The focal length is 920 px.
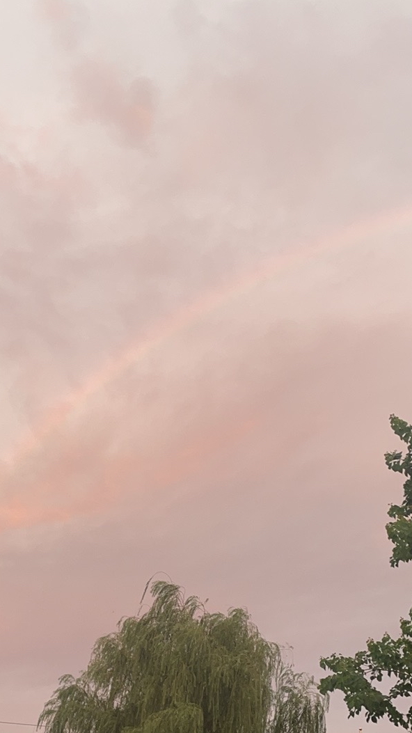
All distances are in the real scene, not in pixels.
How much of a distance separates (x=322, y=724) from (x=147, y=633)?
5.08 metres

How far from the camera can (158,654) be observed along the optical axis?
2267 centimetres

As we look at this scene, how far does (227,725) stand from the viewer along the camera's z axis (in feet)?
70.3

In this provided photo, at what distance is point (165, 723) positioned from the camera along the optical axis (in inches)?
803

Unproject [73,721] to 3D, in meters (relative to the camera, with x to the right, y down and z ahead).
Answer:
(-3.47, 9.36, 23.19)

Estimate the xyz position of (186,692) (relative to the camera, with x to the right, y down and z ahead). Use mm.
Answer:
(-463, 7897, 21531)

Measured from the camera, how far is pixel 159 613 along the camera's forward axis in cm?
2401

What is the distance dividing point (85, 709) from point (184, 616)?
3589 millimetres

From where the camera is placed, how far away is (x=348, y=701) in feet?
39.8

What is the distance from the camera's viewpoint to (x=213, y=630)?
23495 millimetres

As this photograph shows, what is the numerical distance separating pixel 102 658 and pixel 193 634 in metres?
2.92

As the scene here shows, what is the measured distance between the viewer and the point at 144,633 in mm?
23363

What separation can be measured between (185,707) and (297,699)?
374 cm

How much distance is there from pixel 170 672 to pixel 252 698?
2.10m

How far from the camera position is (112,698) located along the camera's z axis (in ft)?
76.8

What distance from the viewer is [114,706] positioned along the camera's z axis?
76.7ft

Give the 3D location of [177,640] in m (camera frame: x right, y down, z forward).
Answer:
(-0.70, 6.97, 22.73)
